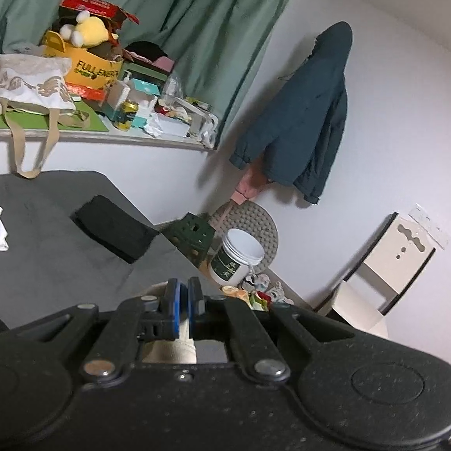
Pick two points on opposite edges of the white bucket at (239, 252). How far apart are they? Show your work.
True span ≈ 18.8 cm
Opposite edges: (218, 250), (249, 267)
Apparent span = √((249 − 218)² + (267 − 250)²) = 35 px
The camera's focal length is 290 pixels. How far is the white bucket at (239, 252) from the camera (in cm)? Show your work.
Distance = focal length × true span / apparent span = 290 × 18.8 / 35 = 155.8 cm
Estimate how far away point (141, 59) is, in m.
1.281
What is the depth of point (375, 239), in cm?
143.0
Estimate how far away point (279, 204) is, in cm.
174.9
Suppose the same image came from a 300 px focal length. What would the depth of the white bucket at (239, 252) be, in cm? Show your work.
Distance = focal length × true span / apparent span = 300 × 18.8 / 35 = 161.1 cm
